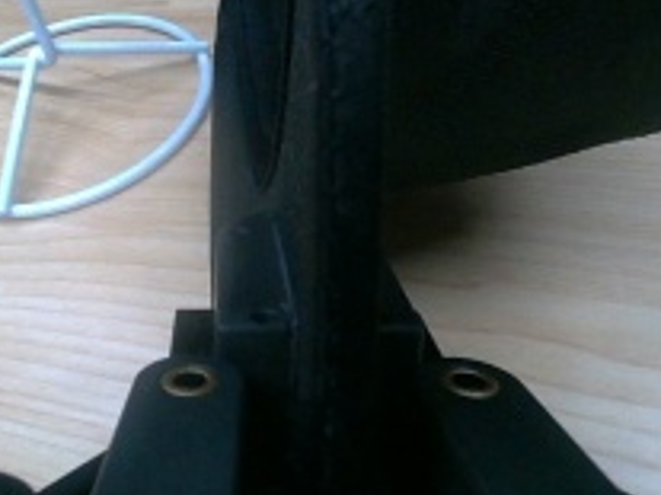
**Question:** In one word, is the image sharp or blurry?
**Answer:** Blurry

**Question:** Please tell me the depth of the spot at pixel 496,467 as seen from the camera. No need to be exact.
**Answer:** 64 mm

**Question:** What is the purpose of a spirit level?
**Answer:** A spirit level is used to check whether a surface is perfectly horizontal or vertical.

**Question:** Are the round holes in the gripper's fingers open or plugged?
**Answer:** Open

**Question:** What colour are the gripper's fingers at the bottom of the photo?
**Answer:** Black

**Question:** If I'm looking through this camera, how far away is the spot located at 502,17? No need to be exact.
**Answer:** 89 mm

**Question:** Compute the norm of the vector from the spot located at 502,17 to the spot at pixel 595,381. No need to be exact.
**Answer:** 129 mm

